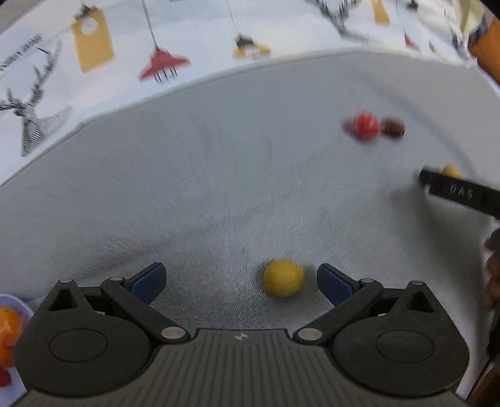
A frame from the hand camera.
Operator: Would shoving the red fruit at [366, 127] leftward bring it closer to the middle of the picture?
Robot: Yes.
Operator: Would the red fruit at [366, 127] lead if the yellow fruit at [283, 278] and the red fruit at [366, 127] got reeled in toward the camera together?
Robot: No.
Operator: From the camera's viewpoint, should the dark brown fruit at [393, 127] be moved left or right to close the sideways gap to the yellow fruit at [283, 278]?
Robot: Left.
Operator: Poking the red fruit at [366, 127] so it moves toward the image's vertical centre line: right or left side?
Robot: Right.
Operator: In the camera's image, would moving the yellow fruit at [283, 278] straight to the right head it toward the dark brown fruit at [393, 127]?
Robot: Yes.
